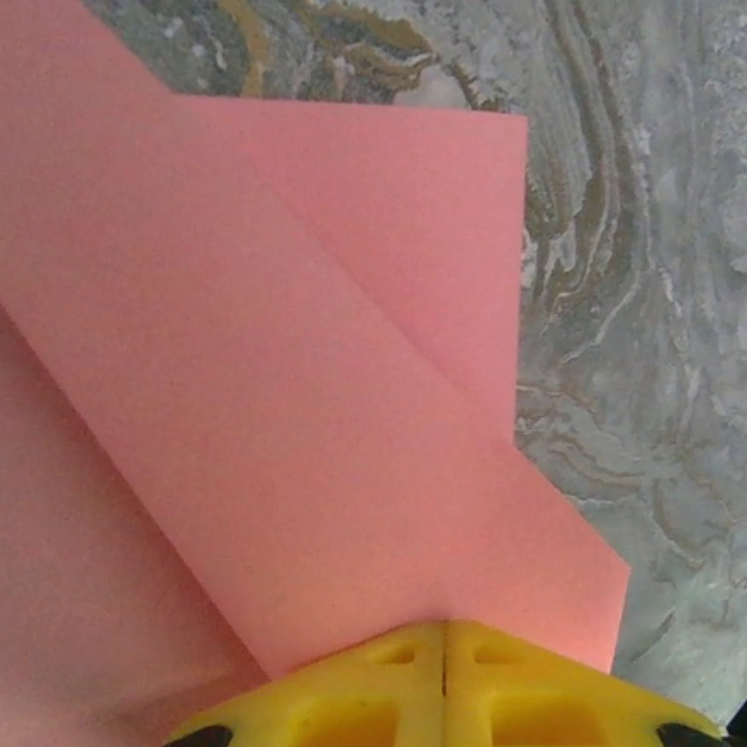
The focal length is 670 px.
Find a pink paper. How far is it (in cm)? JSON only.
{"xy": [330, 488], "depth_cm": 8.1}
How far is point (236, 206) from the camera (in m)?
0.070
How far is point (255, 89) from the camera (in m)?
0.075
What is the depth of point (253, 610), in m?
0.079
